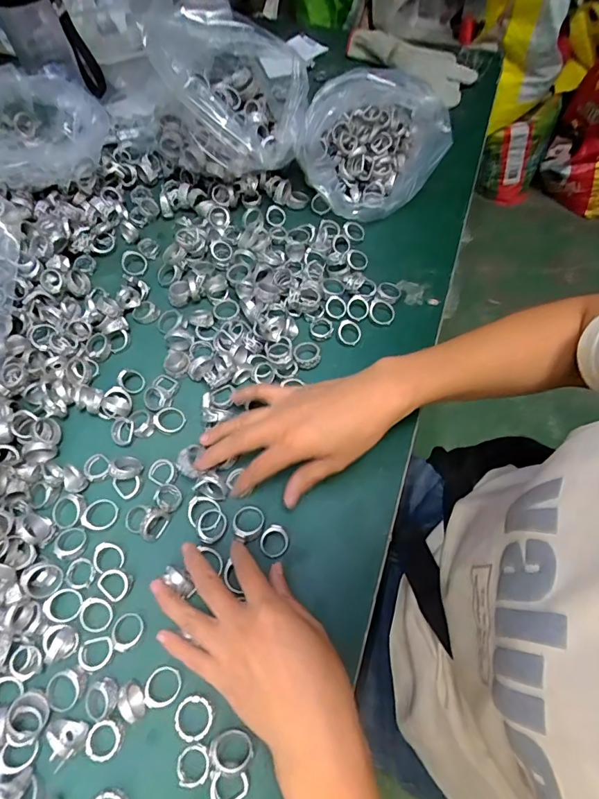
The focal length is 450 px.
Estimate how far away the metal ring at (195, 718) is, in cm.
30.1
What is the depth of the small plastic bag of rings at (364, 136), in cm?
49.7
